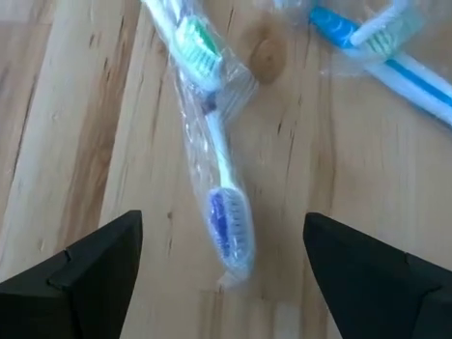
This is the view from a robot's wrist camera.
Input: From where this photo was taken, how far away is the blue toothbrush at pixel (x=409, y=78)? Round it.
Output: The blue toothbrush at pixel (x=409, y=78) sits about 13 cm away.
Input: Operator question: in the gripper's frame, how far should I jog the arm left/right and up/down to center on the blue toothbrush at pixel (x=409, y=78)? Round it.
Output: To center the blue toothbrush at pixel (x=409, y=78) on the tool axis, the gripper moves 8 cm right and 5 cm up.
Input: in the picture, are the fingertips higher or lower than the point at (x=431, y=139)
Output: In the picture, the fingertips appear lower than the point at (x=431, y=139).
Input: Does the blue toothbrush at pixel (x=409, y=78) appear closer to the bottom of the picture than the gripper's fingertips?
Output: No.
